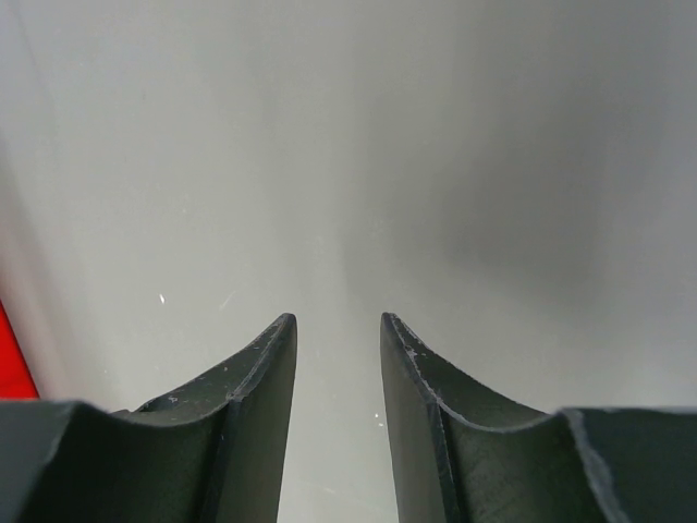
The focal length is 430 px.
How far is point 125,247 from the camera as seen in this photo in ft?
1.028

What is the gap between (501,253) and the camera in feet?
0.511

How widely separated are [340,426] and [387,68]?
17.8 cm

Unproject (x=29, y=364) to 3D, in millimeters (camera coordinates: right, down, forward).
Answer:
(-403, 126, 533)

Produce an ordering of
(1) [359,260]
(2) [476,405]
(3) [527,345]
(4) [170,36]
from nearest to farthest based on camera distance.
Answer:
(2) [476,405] < (3) [527,345] < (1) [359,260] < (4) [170,36]

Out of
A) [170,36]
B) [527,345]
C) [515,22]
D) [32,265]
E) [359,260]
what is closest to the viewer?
[515,22]

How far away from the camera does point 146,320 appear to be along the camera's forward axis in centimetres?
32.5

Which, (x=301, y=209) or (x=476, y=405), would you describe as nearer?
(x=476, y=405)

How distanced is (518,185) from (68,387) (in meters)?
0.522

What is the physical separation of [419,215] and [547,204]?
47 mm

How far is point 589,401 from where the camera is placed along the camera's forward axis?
0.152 meters

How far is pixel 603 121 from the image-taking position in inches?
5.00

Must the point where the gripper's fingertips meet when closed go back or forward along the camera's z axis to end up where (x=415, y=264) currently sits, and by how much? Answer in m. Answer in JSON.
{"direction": "forward", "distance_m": 0.028}

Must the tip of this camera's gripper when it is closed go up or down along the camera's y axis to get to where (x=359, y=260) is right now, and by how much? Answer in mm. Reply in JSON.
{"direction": "up", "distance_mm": 22}

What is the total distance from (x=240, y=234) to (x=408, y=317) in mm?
106

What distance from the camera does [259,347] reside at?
108 mm

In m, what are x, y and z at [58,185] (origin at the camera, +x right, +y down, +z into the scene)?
(-0.240, -0.066, 0.350)

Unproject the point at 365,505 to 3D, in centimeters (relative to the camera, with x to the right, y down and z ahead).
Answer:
(1.0, 13.4, 23.7)

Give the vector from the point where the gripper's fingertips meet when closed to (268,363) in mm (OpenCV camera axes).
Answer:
(-14, 2, -52)

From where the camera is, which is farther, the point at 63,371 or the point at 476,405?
the point at 63,371

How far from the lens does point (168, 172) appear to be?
258 millimetres

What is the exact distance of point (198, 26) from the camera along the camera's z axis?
212mm

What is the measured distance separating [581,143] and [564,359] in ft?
0.246

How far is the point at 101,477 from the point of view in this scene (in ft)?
0.114

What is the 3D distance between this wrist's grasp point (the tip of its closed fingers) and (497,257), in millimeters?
63

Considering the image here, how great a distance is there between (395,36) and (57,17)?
0.852ft

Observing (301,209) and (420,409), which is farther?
(301,209)
